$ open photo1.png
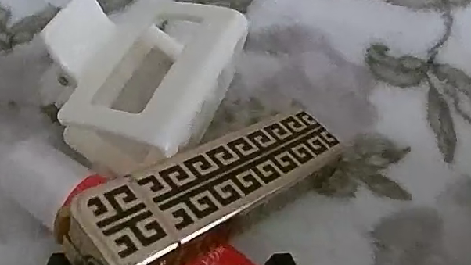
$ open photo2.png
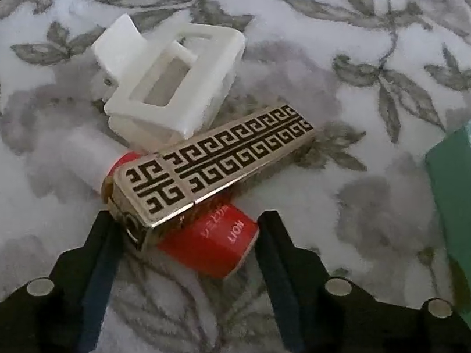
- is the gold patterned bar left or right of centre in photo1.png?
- Left
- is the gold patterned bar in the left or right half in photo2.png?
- Left
